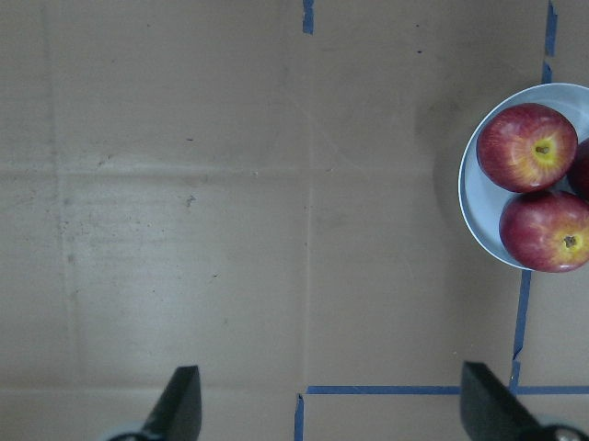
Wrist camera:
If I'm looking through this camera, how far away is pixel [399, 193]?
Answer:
43.3 centimetres
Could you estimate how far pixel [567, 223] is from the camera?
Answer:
37.2 centimetres
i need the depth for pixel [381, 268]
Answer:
44.7 centimetres
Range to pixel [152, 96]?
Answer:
41.2 centimetres
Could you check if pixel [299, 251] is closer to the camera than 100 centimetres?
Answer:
yes
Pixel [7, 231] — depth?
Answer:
43.2 centimetres
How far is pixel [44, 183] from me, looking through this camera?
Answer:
42.4 centimetres
